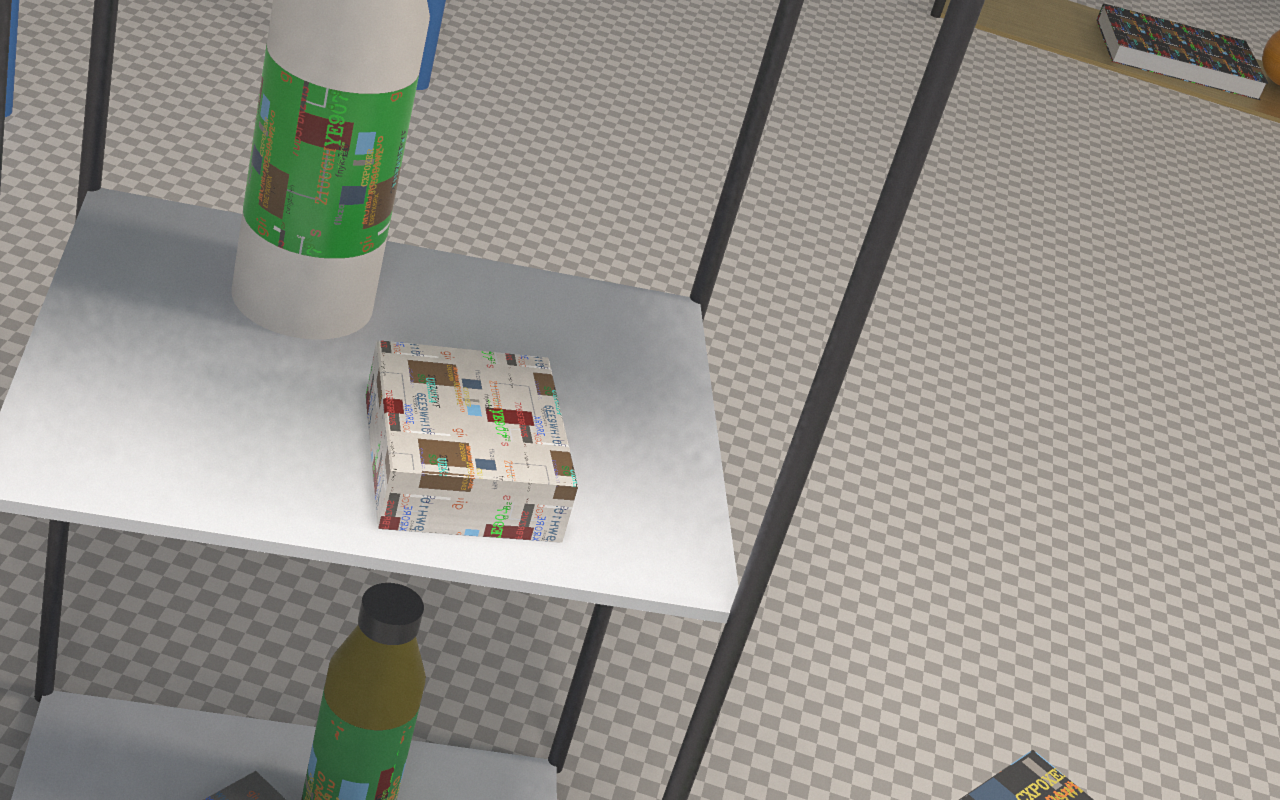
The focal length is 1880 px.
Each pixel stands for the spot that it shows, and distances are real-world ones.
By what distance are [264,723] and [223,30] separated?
0.862 metres

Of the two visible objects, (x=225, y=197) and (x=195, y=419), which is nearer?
(x=195, y=419)

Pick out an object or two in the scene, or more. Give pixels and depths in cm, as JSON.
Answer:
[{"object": "bottle", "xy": [370, 701], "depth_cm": 90.6}]

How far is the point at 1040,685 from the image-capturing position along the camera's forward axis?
1.223 m

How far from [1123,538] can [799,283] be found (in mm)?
356

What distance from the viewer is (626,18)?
76.51 inches

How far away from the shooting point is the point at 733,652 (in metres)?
0.707

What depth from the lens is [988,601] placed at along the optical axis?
1283 mm

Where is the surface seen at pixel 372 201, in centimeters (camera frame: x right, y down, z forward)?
(-10.7, -7.9, 75.2)

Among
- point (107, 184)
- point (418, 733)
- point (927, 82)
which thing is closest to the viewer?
point (927, 82)

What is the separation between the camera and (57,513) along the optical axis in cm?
66.0

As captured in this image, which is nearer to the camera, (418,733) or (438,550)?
(438,550)

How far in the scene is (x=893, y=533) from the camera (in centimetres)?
132.1

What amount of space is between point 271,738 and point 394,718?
0.434 feet

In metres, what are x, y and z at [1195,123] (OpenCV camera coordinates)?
(0.619, -0.308, 2.092)

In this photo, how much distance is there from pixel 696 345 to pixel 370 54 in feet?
0.712

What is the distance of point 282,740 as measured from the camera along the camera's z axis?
3.341 feet

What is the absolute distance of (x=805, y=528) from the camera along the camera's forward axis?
4.265 feet
